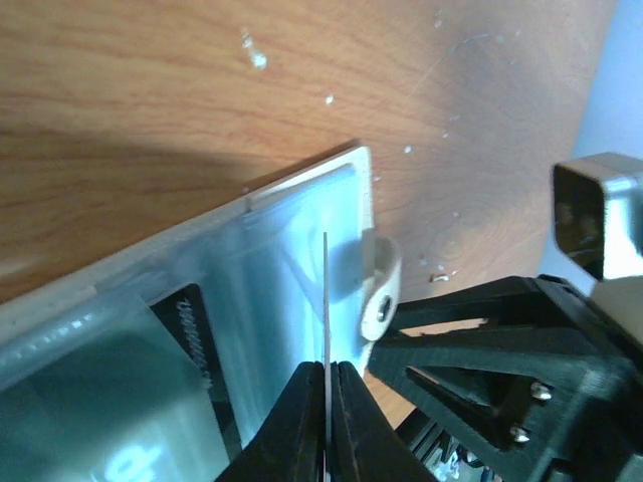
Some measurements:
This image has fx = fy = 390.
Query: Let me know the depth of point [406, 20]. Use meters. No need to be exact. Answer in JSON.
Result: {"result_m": 0.15}
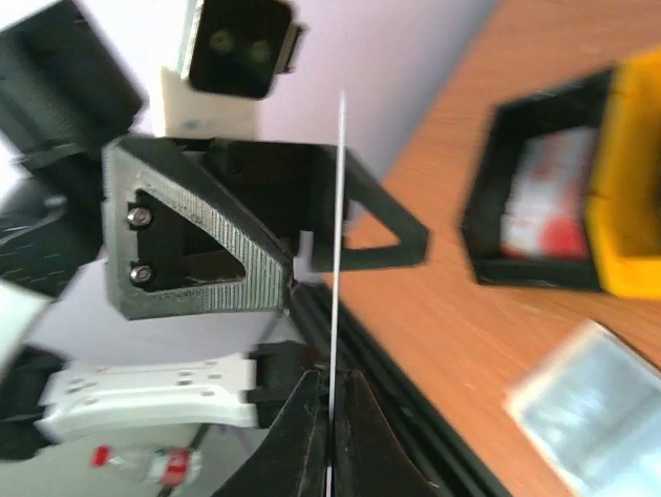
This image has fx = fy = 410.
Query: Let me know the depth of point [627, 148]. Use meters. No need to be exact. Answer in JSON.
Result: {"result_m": 0.31}
